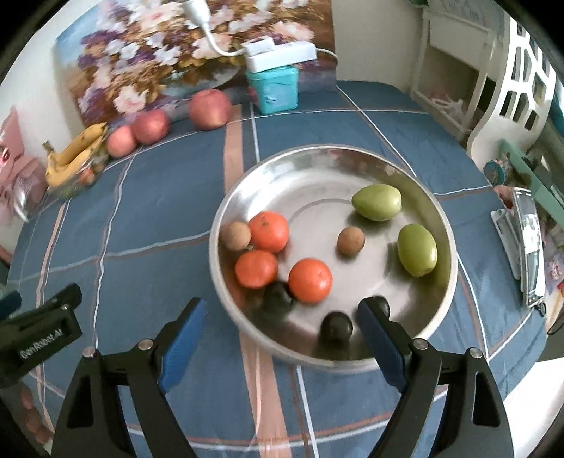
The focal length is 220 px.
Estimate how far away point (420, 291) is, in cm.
16.6
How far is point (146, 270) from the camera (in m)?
0.206
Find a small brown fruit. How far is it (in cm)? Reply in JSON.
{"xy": [235, 235], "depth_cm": 17.6}
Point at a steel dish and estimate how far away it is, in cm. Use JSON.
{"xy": [442, 218], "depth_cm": 17.1}
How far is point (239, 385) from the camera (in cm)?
14.8
